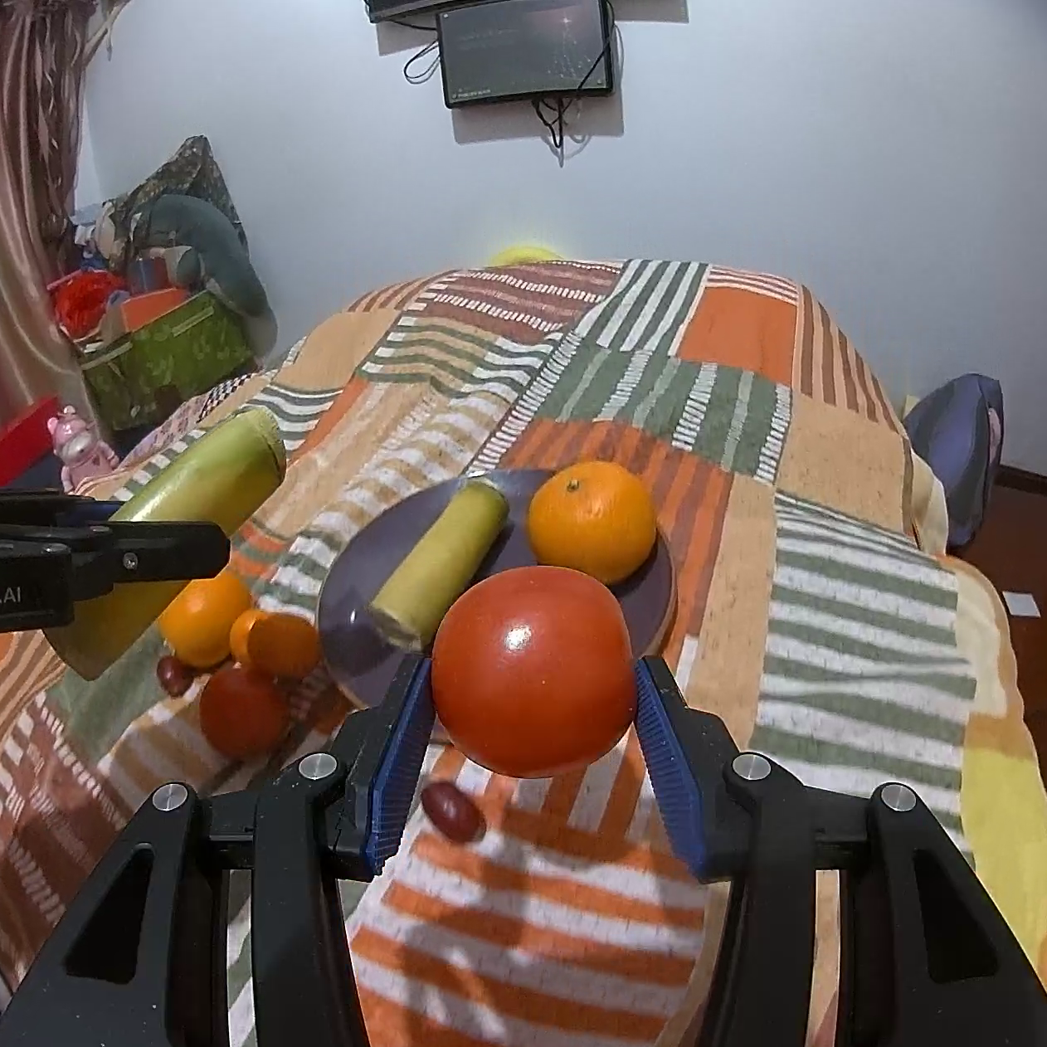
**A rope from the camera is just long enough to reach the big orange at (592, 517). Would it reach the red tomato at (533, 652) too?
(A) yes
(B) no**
A

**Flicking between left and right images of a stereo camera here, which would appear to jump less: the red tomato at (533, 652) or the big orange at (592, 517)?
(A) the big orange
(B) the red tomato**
A

